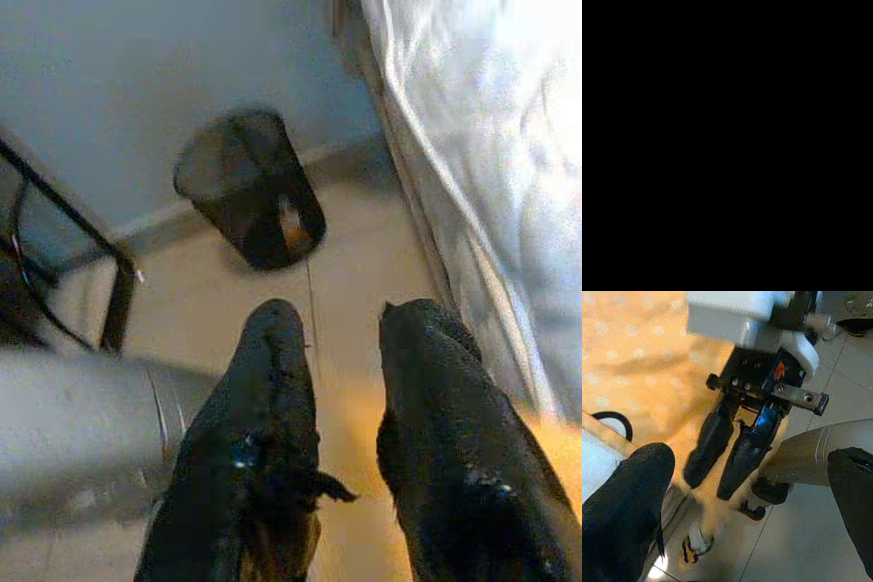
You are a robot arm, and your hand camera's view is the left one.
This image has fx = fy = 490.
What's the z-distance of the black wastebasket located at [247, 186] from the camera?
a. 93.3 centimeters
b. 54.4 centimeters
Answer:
a
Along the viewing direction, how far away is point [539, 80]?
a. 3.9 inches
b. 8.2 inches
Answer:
b
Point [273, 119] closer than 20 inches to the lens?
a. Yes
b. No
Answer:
b
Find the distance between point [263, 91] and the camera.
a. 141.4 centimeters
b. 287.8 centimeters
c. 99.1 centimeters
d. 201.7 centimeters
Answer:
c
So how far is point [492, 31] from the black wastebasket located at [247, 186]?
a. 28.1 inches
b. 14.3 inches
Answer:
a
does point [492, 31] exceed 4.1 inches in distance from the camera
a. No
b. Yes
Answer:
b
